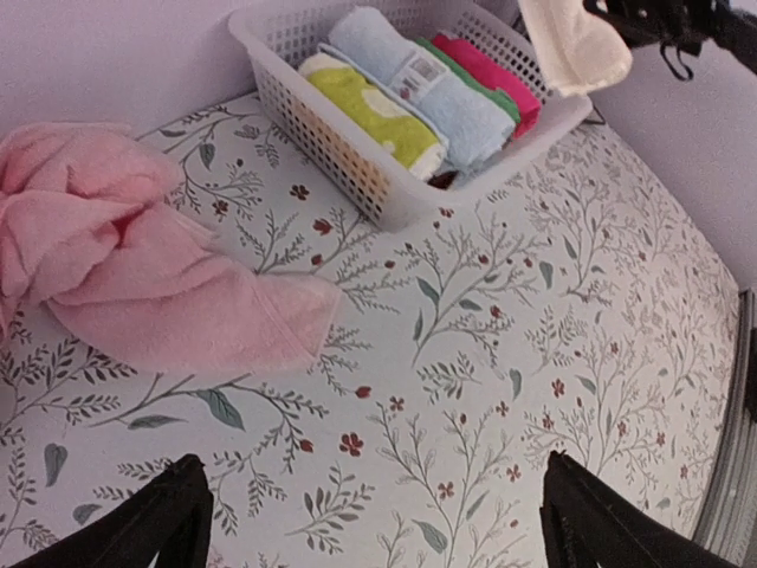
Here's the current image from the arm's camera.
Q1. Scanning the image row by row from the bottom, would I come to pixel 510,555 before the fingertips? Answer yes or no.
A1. Yes.

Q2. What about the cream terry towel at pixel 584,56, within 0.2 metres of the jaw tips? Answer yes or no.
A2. No

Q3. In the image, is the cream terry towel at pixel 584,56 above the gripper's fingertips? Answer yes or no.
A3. Yes.

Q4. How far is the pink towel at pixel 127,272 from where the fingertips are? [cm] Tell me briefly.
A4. Right now, the pink towel at pixel 127,272 is 21.3 centimetres from the gripper tips.

